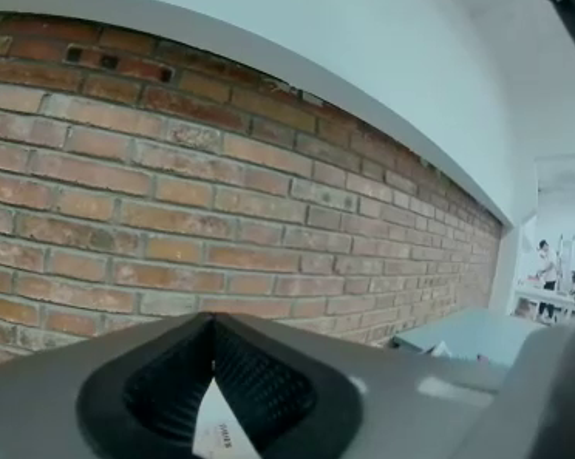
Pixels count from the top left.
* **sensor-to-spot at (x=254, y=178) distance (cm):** 48.0
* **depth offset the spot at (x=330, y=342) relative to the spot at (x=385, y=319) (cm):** -76.5
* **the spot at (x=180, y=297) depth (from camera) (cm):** 41.6
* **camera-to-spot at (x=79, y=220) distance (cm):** 29.4
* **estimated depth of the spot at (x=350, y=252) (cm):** 67.7
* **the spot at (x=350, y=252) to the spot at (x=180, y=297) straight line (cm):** 46.4
